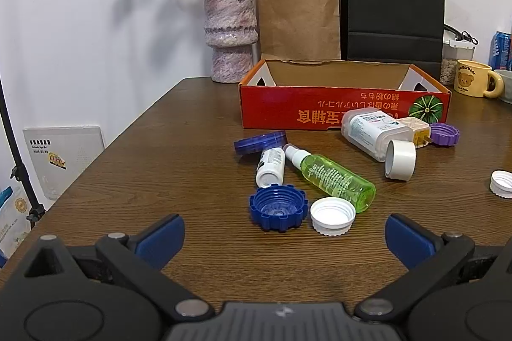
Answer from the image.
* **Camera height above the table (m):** 0.191
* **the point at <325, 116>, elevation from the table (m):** 0.025
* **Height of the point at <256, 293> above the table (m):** 0.000
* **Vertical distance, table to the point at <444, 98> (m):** 0.063
